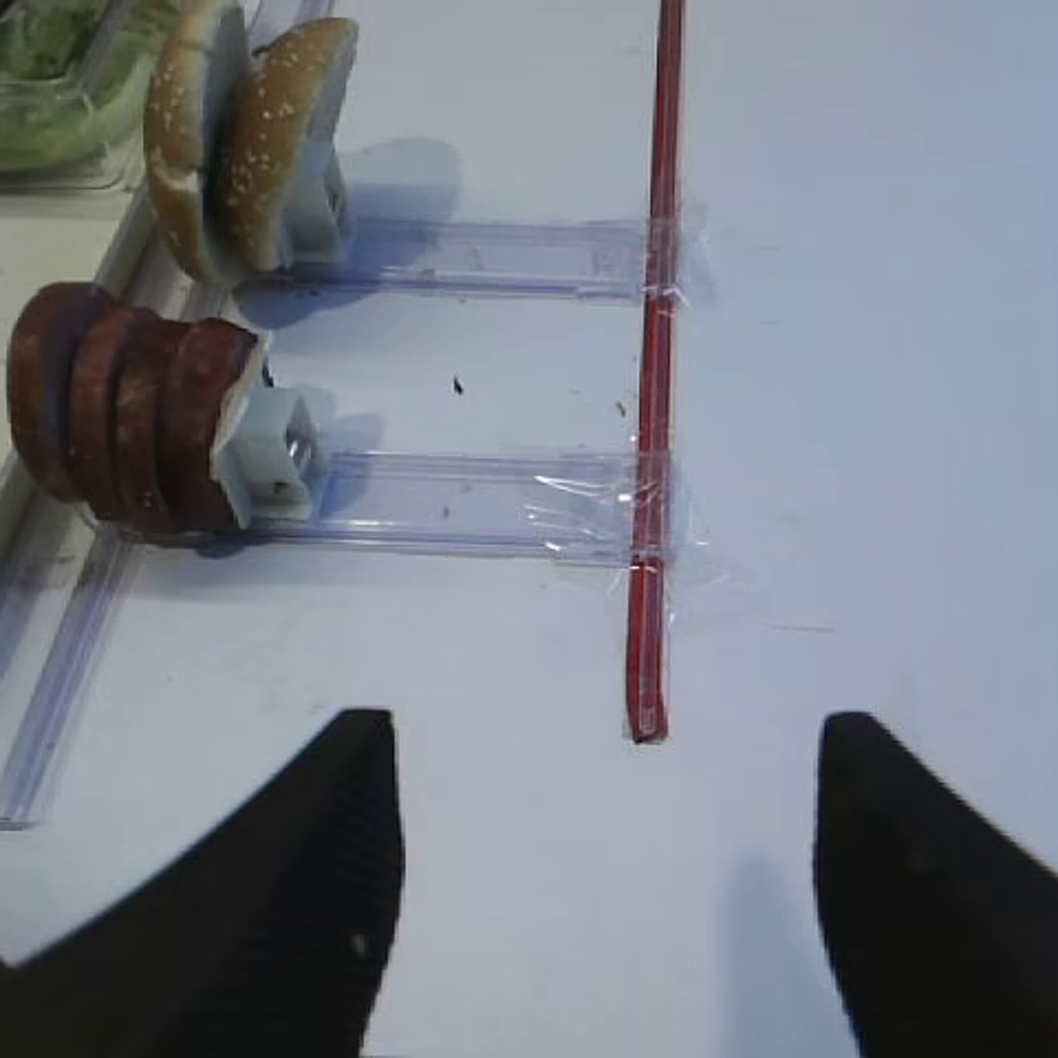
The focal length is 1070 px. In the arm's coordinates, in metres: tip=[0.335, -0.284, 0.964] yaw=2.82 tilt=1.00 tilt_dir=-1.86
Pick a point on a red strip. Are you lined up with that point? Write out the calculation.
Red strip: at (644, 671)
Where the gripper would land if lowered straight down: (637, 1042)
Offset right in the picture ≈ 0.003 m
Offset up in the picture ≈ 0.095 m
Picture right, in the arm's axes = (cos(yaw), sin(yaw)) = (cos(2.82), sin(2.82)) = (-0.949, 0.316)
Picture up, in the arm's axes = (-sin(yaw), cos(yaw)) = (-0.316, -0.949)
Move = offset right * picture right + offset up * picture up = 0.003 * (-0.949, 0.316) + 0.095 * (-0.316, -0.949) = (-0.033, -0.089) m
Goal = tip + move = (0.335, -0.284) + (-0.033, -0.089) = (0.302, -0.373) m
Distance to move = sqrt((-0.033)^2 + (-0.089)^2) = 0.095 m
Lined up (within 0.02 m)? 0.095 >= 0.02, so no
